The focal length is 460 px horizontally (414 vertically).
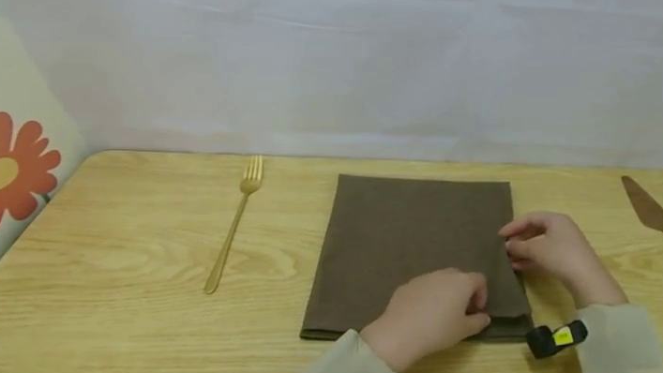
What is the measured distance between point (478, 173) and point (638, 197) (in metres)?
0.237

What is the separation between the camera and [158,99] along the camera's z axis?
0.637 m

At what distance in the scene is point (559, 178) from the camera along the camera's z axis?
2.037 ft

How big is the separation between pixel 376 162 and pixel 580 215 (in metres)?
0.302

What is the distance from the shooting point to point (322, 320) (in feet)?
1.659

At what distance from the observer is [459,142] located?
2.065 feet

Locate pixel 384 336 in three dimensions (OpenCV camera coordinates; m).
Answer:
(0.045, 0.134, 0.390)

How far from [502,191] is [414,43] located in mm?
249

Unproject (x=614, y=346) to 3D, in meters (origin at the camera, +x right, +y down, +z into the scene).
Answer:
(0.241, 0.155, 0.365)

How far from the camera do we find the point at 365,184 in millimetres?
628

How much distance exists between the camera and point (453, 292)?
420 millimetres

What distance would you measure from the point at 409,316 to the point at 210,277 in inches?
10.10

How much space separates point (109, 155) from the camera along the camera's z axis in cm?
72.5

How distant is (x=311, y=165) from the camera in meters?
0.684

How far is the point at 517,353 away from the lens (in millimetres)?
467

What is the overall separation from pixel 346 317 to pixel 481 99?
0.329 m

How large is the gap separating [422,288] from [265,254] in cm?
22.0

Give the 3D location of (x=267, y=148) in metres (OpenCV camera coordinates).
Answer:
(-0.086, -0.060, 0.690)
